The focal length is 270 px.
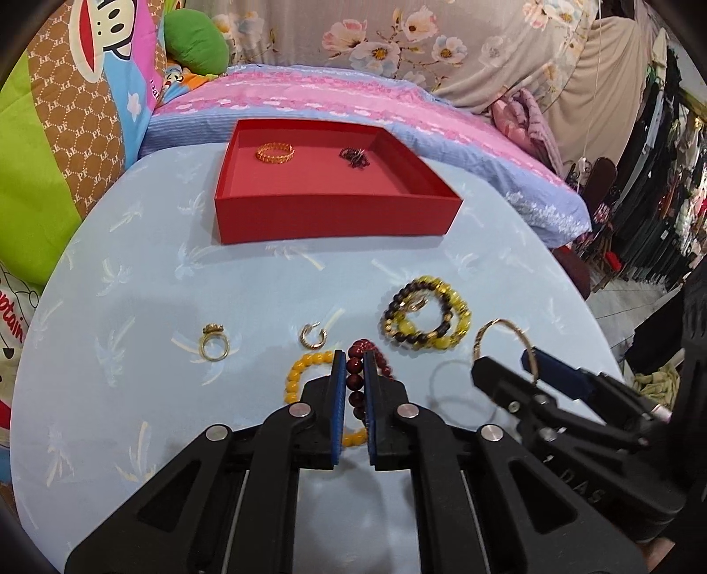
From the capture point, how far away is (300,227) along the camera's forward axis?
0.755ft

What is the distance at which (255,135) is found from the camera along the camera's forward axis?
0.35 m

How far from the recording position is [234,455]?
6.2cm

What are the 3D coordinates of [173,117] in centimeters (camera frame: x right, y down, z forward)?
(-33.2, -31.2, 34.6)

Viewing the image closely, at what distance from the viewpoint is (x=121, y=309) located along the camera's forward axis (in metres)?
0.15

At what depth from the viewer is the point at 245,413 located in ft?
0.46

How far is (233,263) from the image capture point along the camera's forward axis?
21.0 cm

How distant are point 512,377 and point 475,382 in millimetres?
25

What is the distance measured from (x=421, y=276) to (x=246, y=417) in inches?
7.36

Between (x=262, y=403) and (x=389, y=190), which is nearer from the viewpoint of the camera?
(x=262, y=403)

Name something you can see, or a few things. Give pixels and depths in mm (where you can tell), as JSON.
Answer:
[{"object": "ring", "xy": [215, 345]}, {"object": "orange bead bracelet", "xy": [305, 371]}, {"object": "red box", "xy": [332, 217], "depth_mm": 231}, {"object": "small hoop", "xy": [312, 335]}, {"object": "red bead string", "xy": [358, 375]}, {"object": "gold band", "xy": [274, 152]}]

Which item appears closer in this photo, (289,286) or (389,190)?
(289,286)

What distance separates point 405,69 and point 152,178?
3.892ft

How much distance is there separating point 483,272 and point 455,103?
119.1cm

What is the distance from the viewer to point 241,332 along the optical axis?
173mm

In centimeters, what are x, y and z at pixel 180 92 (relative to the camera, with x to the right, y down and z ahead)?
(-43.4, -48.7, 44.3)

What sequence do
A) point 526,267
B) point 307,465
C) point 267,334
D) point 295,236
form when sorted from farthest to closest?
point 526,267
point 295,236
point 267,334
point 307,465

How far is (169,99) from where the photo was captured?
0.41 m
